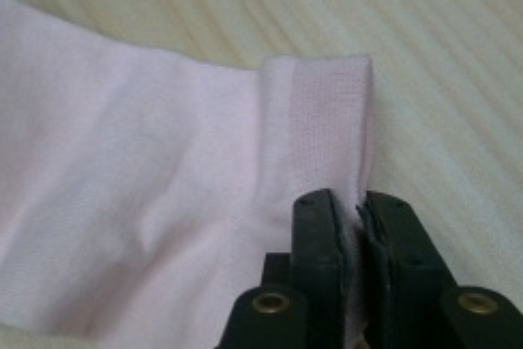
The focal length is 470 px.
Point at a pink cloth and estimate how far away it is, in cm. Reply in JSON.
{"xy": [86, 165], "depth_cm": 9.9}
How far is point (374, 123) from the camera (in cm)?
11.8
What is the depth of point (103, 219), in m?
0.09
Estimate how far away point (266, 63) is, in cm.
10.8
